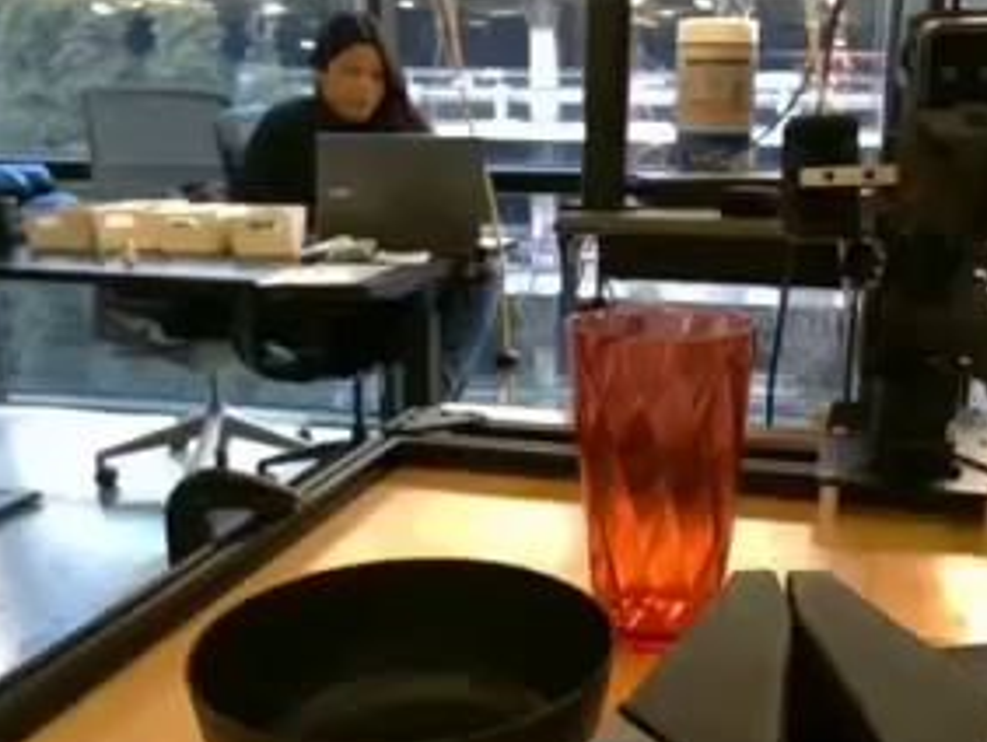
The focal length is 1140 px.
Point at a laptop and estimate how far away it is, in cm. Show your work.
Location: (400, 176)
Opposite edges: (319, 186), (486, 198)
Apparent size = sqrt((486 - 319)^2 + (198 - 186)^2) = 167 px
Real size ≈ 35.1 cm
Distance from the camera = focal length * real size / apparent size = 1140 * 35.1 / 167 = 239.6 cm
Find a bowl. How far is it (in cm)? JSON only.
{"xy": [400, 677], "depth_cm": 49.0}
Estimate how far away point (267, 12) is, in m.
3.388
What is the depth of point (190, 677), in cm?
39.6
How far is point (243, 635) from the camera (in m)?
0.442
